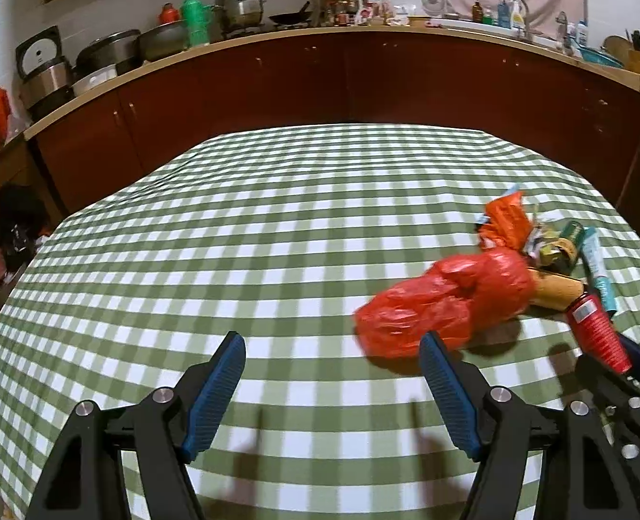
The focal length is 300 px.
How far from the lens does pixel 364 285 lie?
0.646 feet

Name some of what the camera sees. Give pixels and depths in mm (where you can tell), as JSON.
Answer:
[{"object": "red bottle", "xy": [596, 327]}, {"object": "brown bottle", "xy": [558, 289], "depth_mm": 145}, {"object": "orange wrapper", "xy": [505, 222], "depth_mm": 180}, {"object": "dark green bottle", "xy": [572, 234], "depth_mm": 172}, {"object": "desk", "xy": [246, 259], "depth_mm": 232}, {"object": "white-and-teal tube", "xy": [598, 271]}]

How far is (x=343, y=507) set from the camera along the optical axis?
99mm

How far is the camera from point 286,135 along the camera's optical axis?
46.8 cm

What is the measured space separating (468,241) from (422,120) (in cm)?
173.9

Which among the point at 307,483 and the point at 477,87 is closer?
the point at 307,483

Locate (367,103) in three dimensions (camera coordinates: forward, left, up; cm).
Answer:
(178.4, -31.0, 105.5)

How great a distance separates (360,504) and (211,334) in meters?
0.14

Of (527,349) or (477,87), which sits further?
(477,87)

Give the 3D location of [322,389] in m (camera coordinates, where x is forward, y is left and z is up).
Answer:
(0.147, -0.001, -0.068)

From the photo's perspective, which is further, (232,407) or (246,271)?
(246,271)

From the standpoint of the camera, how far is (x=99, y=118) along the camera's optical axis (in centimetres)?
75.3

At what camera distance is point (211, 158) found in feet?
1.44

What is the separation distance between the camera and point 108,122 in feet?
2.59

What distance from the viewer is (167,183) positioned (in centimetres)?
38.7

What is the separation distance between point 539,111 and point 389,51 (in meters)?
0.95

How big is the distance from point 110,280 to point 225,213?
137mm

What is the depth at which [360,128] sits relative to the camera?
0.46 m
